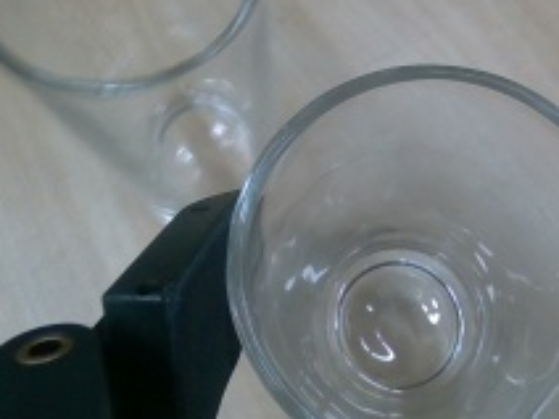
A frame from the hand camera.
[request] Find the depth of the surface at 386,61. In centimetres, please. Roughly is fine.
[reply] Around 24 centimetres
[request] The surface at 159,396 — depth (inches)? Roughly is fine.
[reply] Around 3 inches
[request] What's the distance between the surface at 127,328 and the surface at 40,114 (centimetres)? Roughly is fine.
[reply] Around 20 centimetres
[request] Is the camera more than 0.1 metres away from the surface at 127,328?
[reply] No
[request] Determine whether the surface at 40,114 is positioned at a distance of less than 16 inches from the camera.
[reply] Yes
